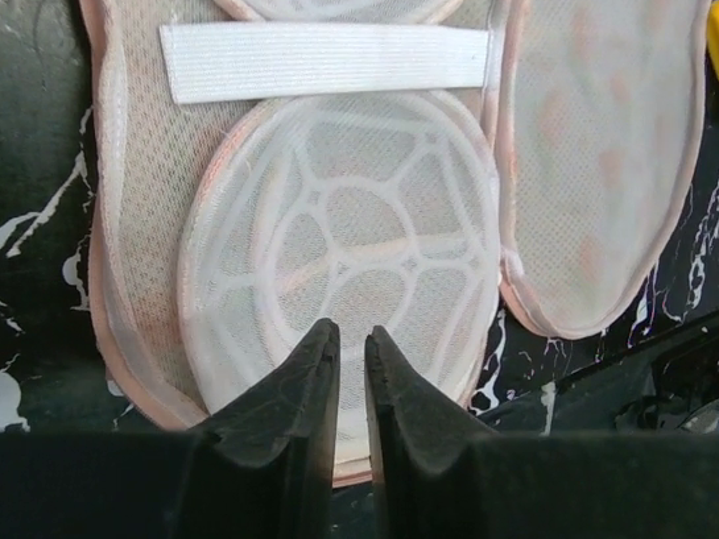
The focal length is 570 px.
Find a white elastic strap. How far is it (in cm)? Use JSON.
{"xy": [235, 61], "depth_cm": 17.2}
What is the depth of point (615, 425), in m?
0.412
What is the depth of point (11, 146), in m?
0.159
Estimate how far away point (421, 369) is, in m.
0.246
